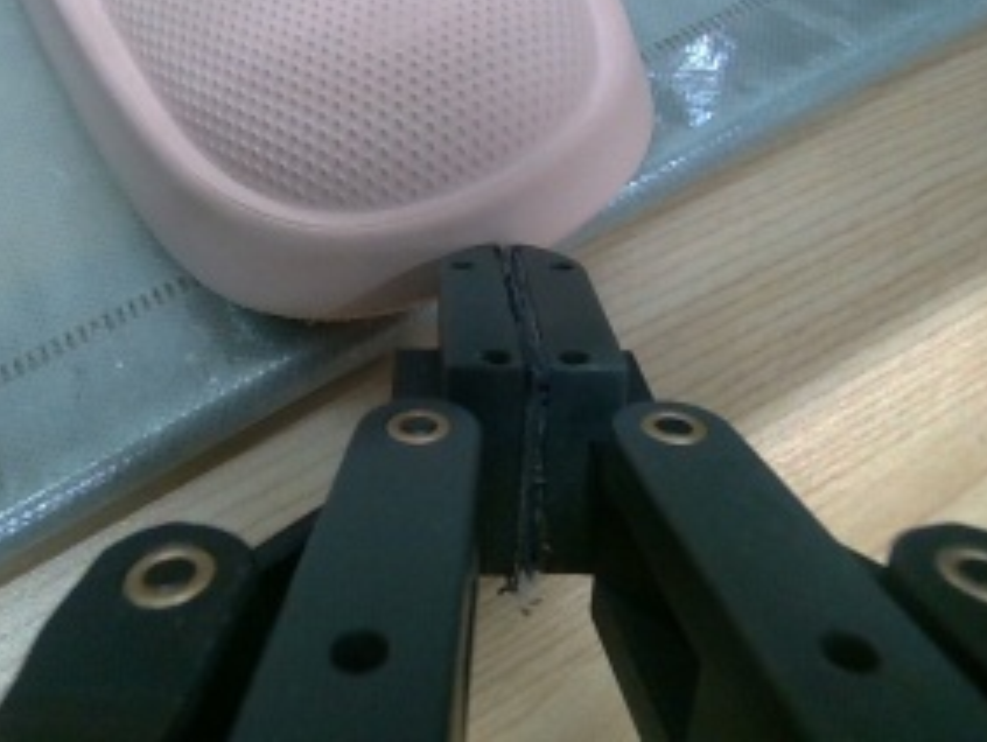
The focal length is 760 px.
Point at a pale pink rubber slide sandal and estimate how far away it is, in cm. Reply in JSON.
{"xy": [348, 68], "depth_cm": 11.0}
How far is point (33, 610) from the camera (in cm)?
11.3
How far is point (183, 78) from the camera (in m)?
0.110
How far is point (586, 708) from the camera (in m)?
0.109
